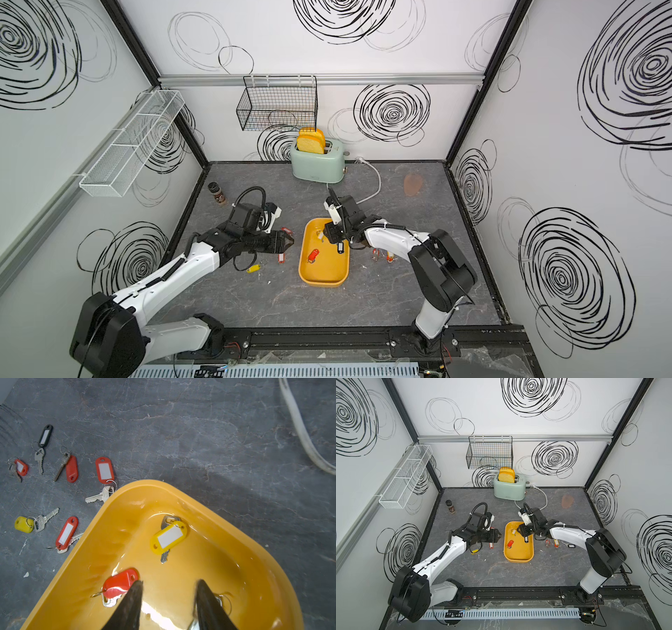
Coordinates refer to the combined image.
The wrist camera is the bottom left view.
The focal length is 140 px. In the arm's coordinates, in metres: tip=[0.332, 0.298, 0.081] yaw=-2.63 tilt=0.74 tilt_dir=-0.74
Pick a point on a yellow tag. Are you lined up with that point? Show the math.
Yellow tag: pixel (168, 538)
Going straight down, the gripper lands at: (186, 566)
Offset right in the picture: about -0.020 m
Offset up in the picture: about 0.028 m
Picture right, in the arm's axes = (cos(yaw), sin(yaw)) = (cos(-2.63), sin(-2.63)) = (-0.872, -0.490)
Picture up, in the arm's axes = (-sin(yaw), cos(yaw)) = (0.490, -0.872)
Move = offset right * picture right + offset up * picture up = -0.020 * (-0.872, -0.490) + 0.028 * (0.490, -0.872) = (0.031, -0.015) m
Target = tip + move = (0.332, 0.298) + (0.031, -0.015) = (0.363, 0.283) m
Length of the move = sqrt(0.031^2 + (-0.015)^2) = 0.034 m
Lined up (within 0.02 m)? 0.034 >= 0.02, so no
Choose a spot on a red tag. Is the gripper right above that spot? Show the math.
Red tag: pixel (122, 583)
Going straight down, the gripper lands at: (186, 566)
Offset right in the picture: about -0.078 m
Offset up in the picture: about -0.023 m
Picture right, in the arm's axes = (cos(yaw), sin(yaw)) = (cos(-2.63), sin(-2.63)) = (-0.872, -0.490)
Picture up, in the arm's axes = (-sin(yaw), cos(yaw)) = (0.490, -0.872)
Move = offset right * picture right + offset up * picture up = -0.078 * (-0.872, -0.490) + (-0.023) * (0.490, -0.872) = (0.057, 0.058) m
Target = tip + move = (0.332, 0.298) + (0.057, 0.058) = (0.389, 0.356) m
Length of the move = sqrt(0.057^2 + 0.058^2) = 0.081 m
Lined up (within 0.02 m)? 0.081 >= 0.02, so no
